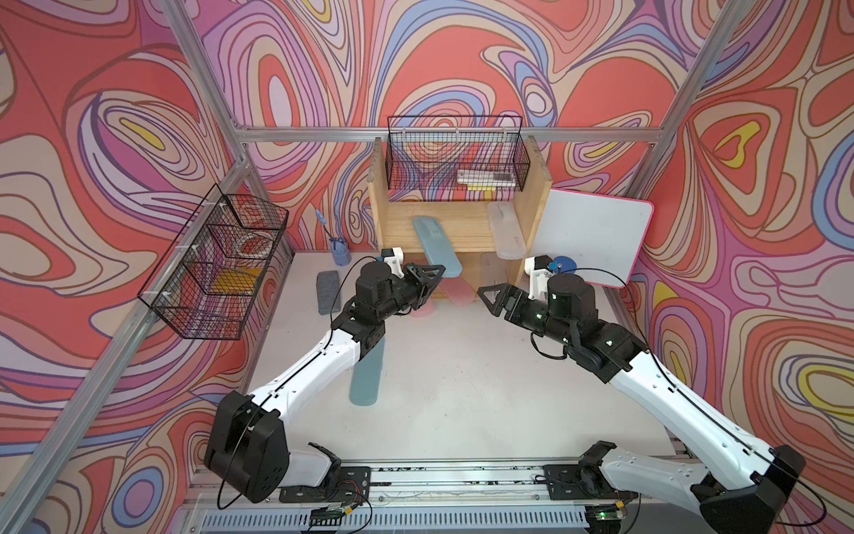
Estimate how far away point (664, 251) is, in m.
0.93
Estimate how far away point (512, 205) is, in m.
0.94
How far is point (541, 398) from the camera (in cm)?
87.9
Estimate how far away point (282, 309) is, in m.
1.08
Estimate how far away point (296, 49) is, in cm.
78.0
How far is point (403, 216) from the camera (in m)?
0.94
